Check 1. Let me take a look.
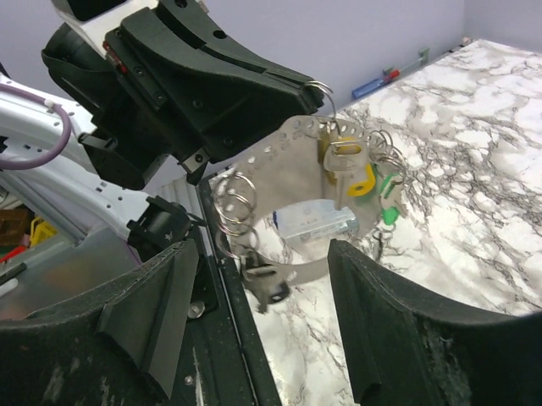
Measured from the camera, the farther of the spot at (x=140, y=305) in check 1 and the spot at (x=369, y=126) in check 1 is the spot at (x=369, y=126) in check 1.
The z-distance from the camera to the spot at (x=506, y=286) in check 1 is 38.0 centimetres.
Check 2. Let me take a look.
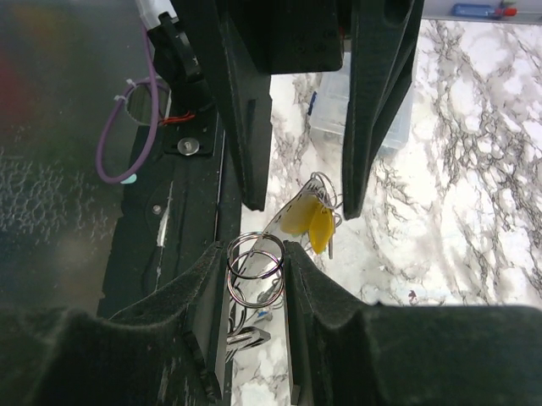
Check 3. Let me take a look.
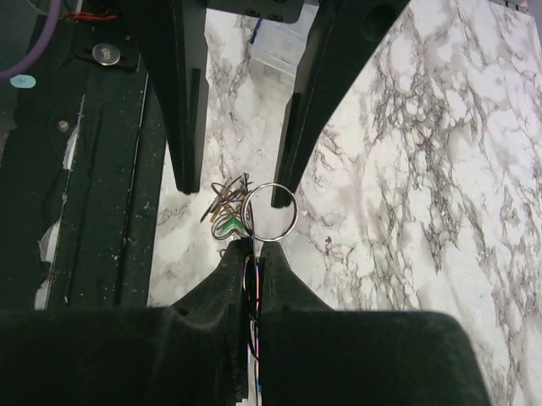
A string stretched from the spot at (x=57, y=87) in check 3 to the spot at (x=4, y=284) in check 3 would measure 21.5 centimetres.
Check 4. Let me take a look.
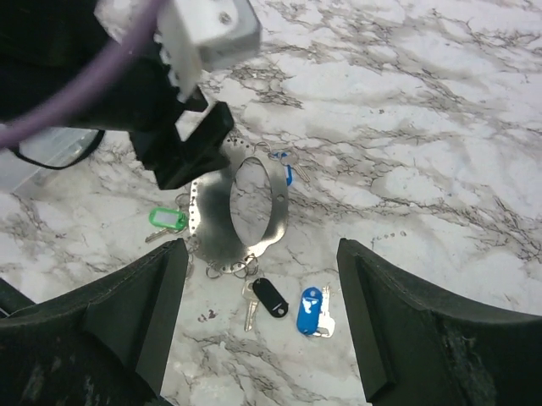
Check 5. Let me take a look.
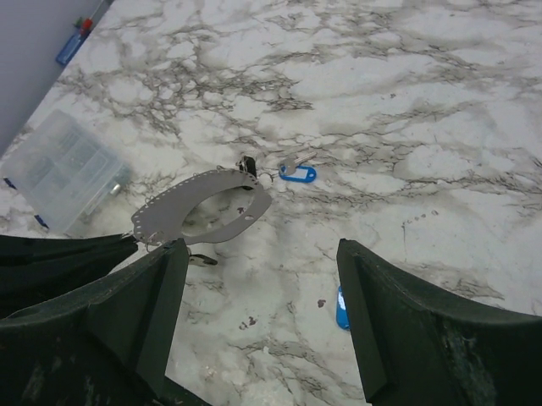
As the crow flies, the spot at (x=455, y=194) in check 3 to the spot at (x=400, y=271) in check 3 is 16.6 centimetres.
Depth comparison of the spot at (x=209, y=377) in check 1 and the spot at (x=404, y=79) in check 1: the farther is the spot at (x=404, y=79) in check 1.
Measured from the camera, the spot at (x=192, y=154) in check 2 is 46.6 centimetres away.
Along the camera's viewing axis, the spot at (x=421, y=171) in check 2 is 47.1 centimetres out.
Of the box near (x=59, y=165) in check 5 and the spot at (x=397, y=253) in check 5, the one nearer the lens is the spot at (x=397, y=253) in check 5.
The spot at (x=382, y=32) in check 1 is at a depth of 74.2 centimetres.
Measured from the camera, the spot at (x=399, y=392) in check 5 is 8.0 centimetres away.
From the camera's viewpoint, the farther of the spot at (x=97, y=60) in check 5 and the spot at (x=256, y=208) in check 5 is the spot at (x=97, y=60) in check 5.
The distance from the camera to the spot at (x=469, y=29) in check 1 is 78.6 centimetres.
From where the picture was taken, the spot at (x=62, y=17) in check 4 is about 15.5 centimetres away.
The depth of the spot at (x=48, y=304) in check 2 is 37.2 centimetres.
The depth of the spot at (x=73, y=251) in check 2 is 40.0 centimetres.
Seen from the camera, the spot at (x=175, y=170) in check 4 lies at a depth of 27.5 centimetres.
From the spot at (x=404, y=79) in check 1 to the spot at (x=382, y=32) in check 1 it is 11.8 centimetres.
